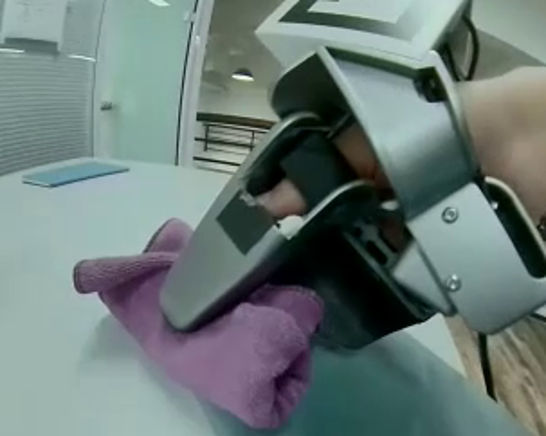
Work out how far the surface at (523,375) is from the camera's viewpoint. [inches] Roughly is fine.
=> roughly 48 in
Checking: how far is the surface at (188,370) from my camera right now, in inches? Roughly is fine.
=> roughly 5 in
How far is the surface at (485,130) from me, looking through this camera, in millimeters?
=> roughly 99 mm
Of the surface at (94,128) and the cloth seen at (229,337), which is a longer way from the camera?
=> the surface at (94,128)
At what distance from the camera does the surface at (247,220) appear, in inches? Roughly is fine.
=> roughly 5 in
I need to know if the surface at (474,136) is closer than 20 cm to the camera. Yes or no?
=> yes
